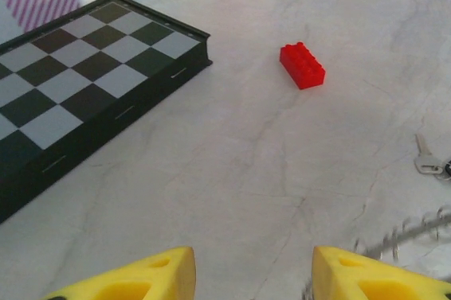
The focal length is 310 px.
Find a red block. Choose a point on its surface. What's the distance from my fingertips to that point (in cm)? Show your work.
Where the fingertips would meet: pixel (253, 264), depth ≈ 9.3 cm
Red block: pixel (302, 65), depth ≈ 37.2 cm
Forward = object depth − fingertip depth = 37.2 − 9.3 = 27.9 cm
Right of the fingertips ≈ 6.1 cm
Down from the fingertips ≈ -13.1 cm
Distance = √(forward² + right² + down²) = √(27.9² + 6.1² + (-13.1)²) = 31.4 cm
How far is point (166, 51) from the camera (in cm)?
35.4
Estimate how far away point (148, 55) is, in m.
0.350
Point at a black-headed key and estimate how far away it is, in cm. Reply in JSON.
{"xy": [446, 165], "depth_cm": 29.8}
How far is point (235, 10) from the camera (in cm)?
49.2
